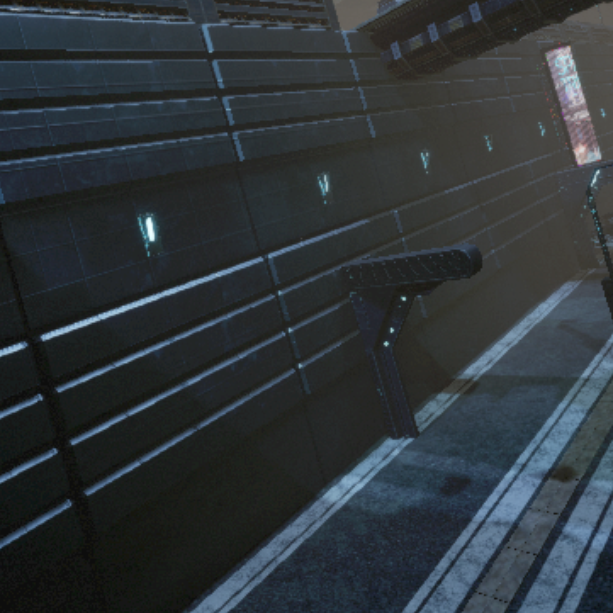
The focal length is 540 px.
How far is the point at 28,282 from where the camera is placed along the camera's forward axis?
30.0 feet

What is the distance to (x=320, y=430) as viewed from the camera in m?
14.6

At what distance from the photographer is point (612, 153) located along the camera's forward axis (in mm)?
36437

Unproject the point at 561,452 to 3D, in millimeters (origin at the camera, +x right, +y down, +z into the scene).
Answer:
(5528, 3080, 13906)

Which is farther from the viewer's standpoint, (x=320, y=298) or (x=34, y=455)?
(x=320, y=298)

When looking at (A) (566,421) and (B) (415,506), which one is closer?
(B) (415,506)

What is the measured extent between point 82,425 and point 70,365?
1.08m

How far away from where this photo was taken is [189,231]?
11878 mm

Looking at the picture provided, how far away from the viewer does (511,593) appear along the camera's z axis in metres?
10.1

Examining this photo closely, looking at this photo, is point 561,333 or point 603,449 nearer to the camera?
point 603,449

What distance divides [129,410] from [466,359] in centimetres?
1327

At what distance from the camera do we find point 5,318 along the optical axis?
29.1ft

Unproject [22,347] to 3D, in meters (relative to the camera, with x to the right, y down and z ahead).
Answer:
(-4.86, 0.69, 8.89)

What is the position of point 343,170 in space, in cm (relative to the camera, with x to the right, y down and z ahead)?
(106, -416, 1627)

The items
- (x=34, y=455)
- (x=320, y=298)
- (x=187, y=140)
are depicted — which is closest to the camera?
(x=34, y=455)

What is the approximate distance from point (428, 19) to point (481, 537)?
553 inches

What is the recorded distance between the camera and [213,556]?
469 inches

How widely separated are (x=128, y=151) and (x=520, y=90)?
22597 mm

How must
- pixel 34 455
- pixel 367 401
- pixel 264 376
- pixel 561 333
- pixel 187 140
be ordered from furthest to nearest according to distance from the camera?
pixel 561 333 → pixel 367 401 → pixel 264 376 → pixel 187 140 → pixel 34 455

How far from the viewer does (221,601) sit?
37.2 feet

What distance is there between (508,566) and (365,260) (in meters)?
7.39

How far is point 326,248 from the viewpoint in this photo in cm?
1505

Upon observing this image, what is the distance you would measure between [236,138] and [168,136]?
202cm
